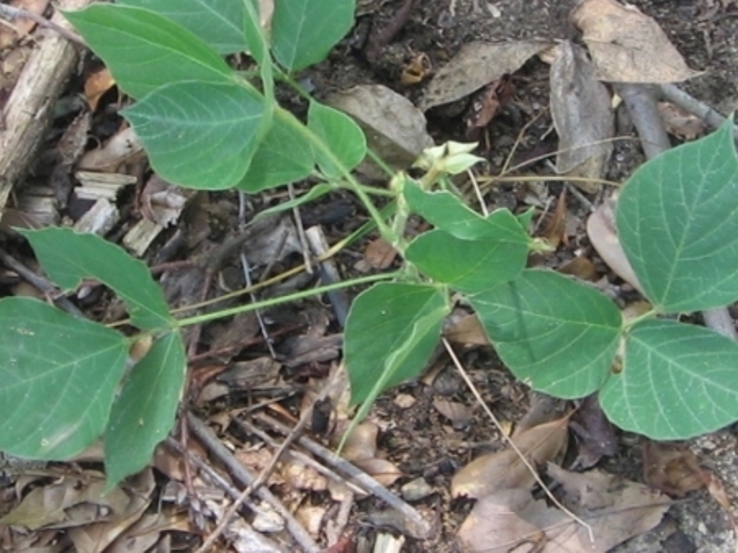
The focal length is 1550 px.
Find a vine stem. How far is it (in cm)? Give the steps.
Location: (287, 298)
Opposite edges: (179, 324), (401, 272)
Size in the image = sqrt((401 - 179)^2 + (324 - 272)^2) = 228 px
Real size: about 9.4 cm
Depth = focal length * real size / size in the image = 1550 * 9.4 / 228 = 63.9 cm
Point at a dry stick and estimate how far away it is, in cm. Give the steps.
Location: (360, 480)
Opposite edges: (262, 414), (432, 532)
Size in the image = sqrt((432 - 262)^2 + (532 - 414)^2) = 207 px
Real size: about 9.0 cm
Depth = focal length * real size / size in the image = 1550 * 9.0 / 207 = 67.4 cm
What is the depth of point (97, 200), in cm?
71.8
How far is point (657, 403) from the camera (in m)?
0.594
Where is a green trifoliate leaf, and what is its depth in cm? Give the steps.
Location: (693, 226)
Opposite edges: (694, 143), (694, 310)
Size in the image = 310 - 143 = 167 px
Real size: about 6.3 cm
Depth = focal length * real size / size in the image = 1550 * 6.3 / 167 = 58.5 cm
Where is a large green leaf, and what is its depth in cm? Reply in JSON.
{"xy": [33, 378], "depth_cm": 61.3}
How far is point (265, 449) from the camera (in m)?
0.690
